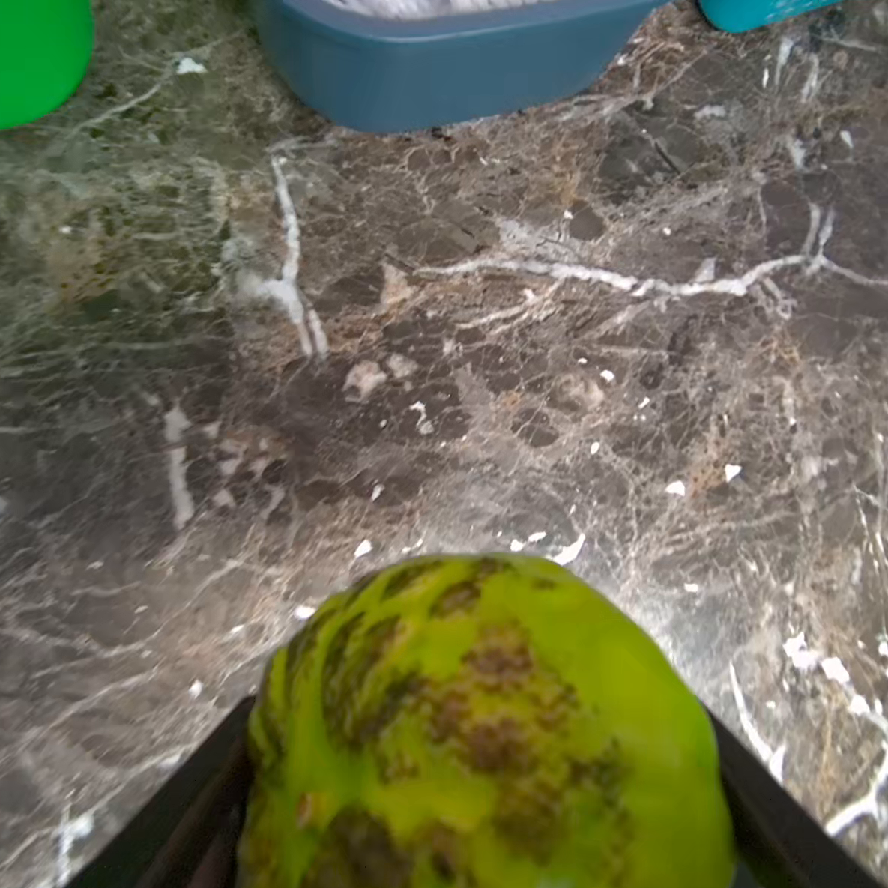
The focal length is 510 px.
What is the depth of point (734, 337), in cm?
22.5
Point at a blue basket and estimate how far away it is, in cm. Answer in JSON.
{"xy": [383, 76], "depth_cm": 14.7}
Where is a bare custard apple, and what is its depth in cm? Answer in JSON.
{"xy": [482, 741], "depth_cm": 5.7}
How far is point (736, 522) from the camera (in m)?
0.222
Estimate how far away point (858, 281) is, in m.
0.241
